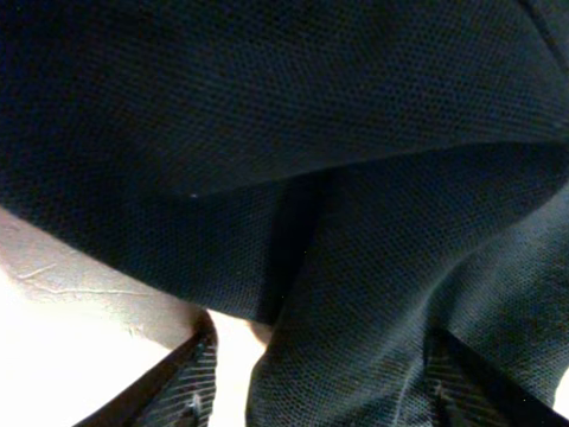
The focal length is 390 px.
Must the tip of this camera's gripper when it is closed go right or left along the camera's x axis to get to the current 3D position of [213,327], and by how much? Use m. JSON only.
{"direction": "left", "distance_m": 0.024}

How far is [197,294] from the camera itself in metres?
0.074

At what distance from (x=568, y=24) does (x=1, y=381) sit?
5.23 inches

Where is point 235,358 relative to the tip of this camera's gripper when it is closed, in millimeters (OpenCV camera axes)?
(-19, 6, 11)

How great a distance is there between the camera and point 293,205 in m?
0.074

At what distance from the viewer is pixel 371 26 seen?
50 mm

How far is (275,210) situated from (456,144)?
0.113 feet

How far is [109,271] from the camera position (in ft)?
0.262

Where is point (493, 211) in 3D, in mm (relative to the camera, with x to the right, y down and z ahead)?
(37, 0, 65)

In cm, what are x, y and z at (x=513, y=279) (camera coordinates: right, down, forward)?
(6.5, 1.9, 10.4)

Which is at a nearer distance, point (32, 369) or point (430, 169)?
point (430, 169)

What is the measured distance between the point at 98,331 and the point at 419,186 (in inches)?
2.92

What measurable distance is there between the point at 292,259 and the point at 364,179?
0.078 feet

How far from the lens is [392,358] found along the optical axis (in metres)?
0.085

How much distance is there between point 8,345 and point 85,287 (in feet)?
0.067

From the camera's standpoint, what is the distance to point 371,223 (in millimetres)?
67

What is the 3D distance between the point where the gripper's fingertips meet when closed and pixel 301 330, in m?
0.024

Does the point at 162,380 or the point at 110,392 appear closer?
the point at 162,380

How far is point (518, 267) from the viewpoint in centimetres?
10.3

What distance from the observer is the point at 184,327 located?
95 mm

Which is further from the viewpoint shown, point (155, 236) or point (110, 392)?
point (110, 392)

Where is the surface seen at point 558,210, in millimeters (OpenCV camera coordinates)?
(76, -1, 101)

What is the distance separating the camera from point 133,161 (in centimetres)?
5.8

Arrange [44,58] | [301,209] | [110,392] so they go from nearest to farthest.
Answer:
[44,58] → [301,209] → [110,392]

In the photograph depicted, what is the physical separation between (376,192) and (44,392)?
88 mm

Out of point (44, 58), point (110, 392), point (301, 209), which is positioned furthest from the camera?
point (110, 392)
